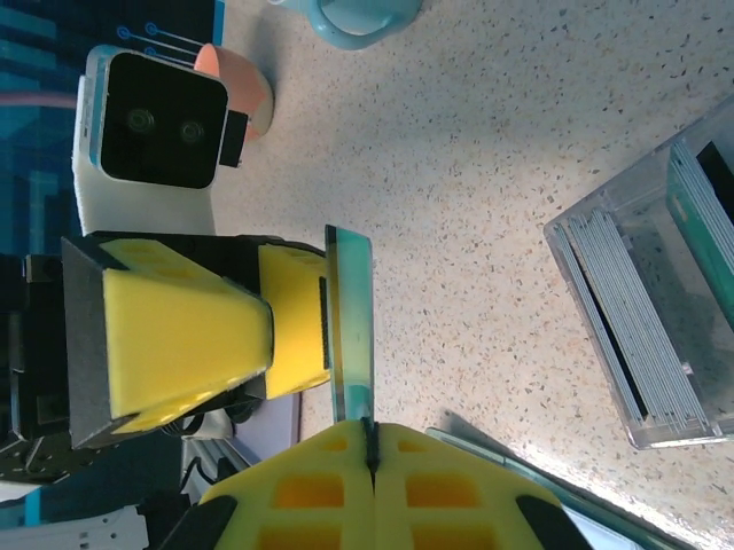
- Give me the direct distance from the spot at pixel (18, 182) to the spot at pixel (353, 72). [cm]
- Around 55.3 centimeters
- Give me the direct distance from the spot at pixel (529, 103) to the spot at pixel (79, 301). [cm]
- Around 25.7 centimeters
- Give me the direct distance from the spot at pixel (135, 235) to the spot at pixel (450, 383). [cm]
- Around 23.1 centimeters
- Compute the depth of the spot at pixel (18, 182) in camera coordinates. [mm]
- Around 651 millimeters
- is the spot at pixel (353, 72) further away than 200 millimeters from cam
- Yes
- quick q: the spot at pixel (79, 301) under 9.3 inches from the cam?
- Yes
